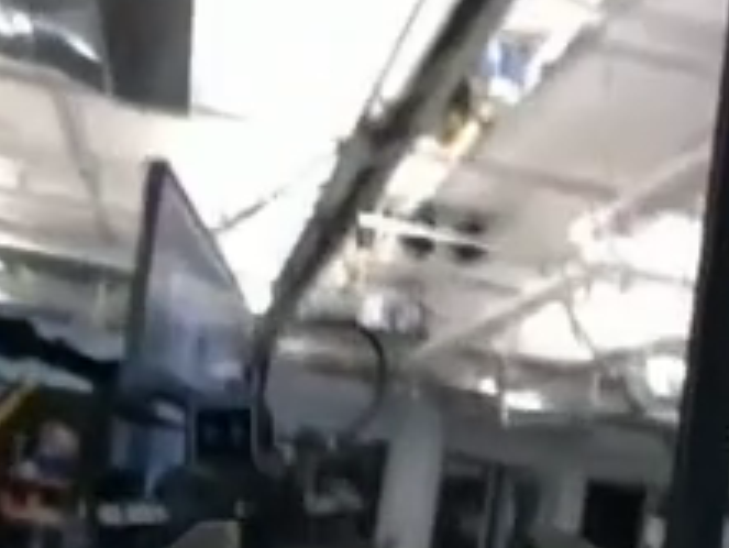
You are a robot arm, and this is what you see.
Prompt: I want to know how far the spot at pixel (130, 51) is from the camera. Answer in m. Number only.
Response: 3.92

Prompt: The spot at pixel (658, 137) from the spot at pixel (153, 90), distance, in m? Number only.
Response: 1.89

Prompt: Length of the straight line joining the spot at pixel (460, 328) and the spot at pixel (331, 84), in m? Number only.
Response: 1.38

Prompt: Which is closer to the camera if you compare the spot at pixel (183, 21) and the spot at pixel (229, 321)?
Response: spot at pixel (229, 321)

